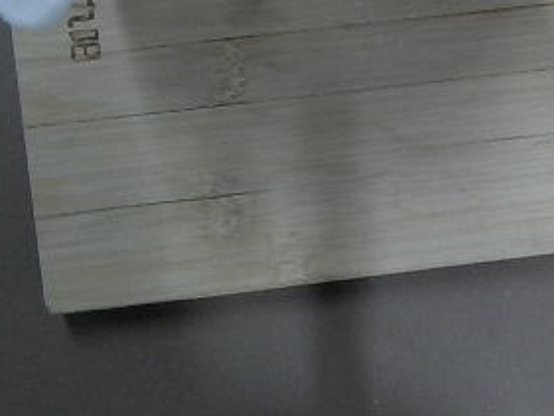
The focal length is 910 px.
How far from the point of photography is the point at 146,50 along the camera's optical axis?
31.9cm

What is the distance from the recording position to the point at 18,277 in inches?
13.35

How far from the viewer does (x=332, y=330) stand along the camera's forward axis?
32.8cm

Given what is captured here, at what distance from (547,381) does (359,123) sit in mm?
113

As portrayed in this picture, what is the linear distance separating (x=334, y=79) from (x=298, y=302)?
0.080 m

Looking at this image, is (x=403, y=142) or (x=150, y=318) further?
(x=150, y=318)

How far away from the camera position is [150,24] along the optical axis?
318 mm

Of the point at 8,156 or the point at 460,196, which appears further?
the point at 8,156

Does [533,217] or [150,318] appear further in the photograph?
[150,318]

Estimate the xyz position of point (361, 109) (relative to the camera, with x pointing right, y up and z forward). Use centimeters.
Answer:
(2.9, 3.4, 31.4)

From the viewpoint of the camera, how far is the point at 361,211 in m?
0.317

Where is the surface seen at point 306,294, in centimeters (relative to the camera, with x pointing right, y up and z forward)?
(1.1, -3.0, 32.8)

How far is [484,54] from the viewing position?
0.307 metres

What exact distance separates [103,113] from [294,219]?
2.93 inches

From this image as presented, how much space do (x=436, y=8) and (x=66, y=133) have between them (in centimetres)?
13.4

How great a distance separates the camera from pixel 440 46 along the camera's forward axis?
0.309 m

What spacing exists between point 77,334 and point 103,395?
2.3cm

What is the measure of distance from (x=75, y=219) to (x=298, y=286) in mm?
79

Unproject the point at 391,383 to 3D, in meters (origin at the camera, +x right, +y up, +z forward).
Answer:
(0.041, -0.062, 0.327)

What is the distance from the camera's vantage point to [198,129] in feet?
1.050

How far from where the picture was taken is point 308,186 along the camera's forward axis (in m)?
0.318
